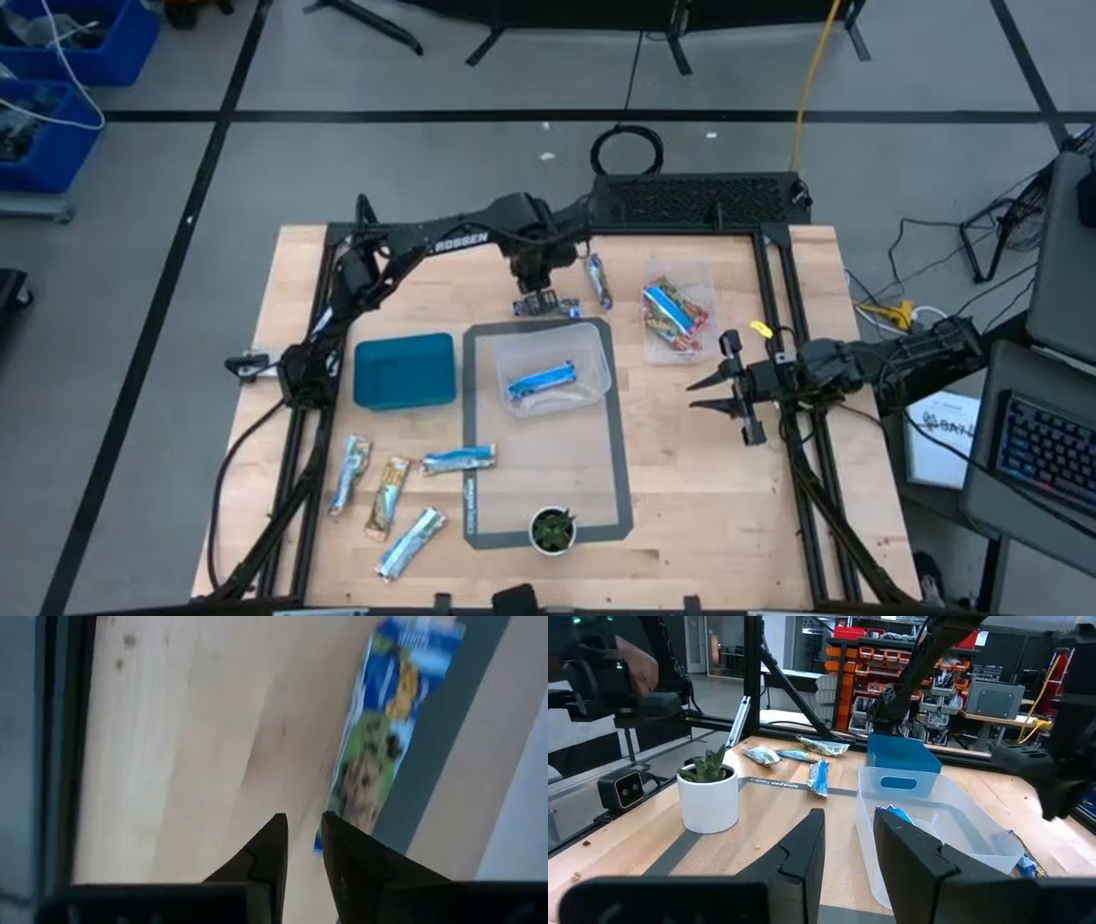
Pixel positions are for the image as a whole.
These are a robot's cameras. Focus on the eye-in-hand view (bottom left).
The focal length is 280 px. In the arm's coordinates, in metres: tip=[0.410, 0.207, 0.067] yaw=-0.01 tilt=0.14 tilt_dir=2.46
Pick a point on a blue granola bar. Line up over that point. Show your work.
Blue granola bar: at (386, 736)
Going straight down, the gripper lands at: (305, 776)
Gap right in the image ≈ 0.040 m
Gap up in the image ≈ 0.029 m
Image right, in the arm's axes = (cos(yaw), sin(yaw)) = (cos(-0.01), sin(-0.01)) = (1.000, -0.010)
Image up, in the arm's axes = (-sin(yaw), cos(yaw)) = (0.010, 1.000)
Move = gap right × image right + gap up × image up = 0.040 × (1.000, -0.010) + 0.029 × (0.010, 1.000) = (0.040, 0.029) m
Target = tip + move = (0.410, 0.207) + (0.040, 0.029) = (0.450, 0.236) m
Length of the move = √(0.040² + 0.029²) = 0.049 m
Lined up before the move (within 0.02 m)? 0.049 ≥ 0.02, so no
